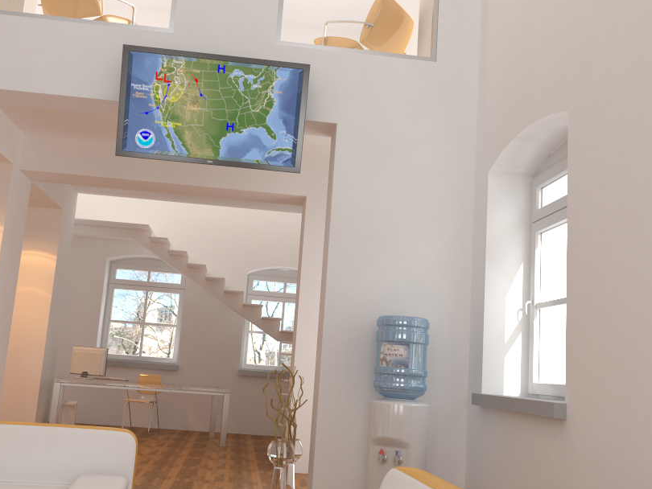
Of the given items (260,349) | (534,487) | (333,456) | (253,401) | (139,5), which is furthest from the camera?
(260,349)

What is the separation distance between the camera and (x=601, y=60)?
3.74 m

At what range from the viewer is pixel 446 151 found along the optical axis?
5676 mm

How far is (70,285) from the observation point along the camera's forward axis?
11339 mm

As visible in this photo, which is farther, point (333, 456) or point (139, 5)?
point (139, 5)

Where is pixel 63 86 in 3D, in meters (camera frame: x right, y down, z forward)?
(-2.00, -1.21, 5.38)

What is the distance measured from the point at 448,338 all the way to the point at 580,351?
179cm

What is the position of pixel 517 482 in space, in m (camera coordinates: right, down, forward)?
(1.15, 1.43, 4.32)

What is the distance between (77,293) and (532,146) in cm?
845

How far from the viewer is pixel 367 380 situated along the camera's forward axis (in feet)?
17.4

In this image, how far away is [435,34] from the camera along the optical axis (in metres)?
5.85

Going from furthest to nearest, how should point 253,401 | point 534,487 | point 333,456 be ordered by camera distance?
1. point 253,401
2. point 333,456
3. point 534,487

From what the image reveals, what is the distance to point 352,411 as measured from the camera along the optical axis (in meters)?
5.25

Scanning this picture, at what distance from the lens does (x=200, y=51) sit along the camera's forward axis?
5563 millimetres

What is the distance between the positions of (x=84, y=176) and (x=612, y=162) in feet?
19.3

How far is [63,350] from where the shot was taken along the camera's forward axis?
11.2 metres

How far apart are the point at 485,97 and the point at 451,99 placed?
297mm

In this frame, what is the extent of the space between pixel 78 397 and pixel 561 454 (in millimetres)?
8994

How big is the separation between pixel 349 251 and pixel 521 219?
4.23 ft

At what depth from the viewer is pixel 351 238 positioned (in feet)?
17.9

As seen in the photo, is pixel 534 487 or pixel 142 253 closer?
pixel 534 487

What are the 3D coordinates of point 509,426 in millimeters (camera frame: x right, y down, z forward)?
(1154, 1145, 4517)

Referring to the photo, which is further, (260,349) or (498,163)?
(260,349)
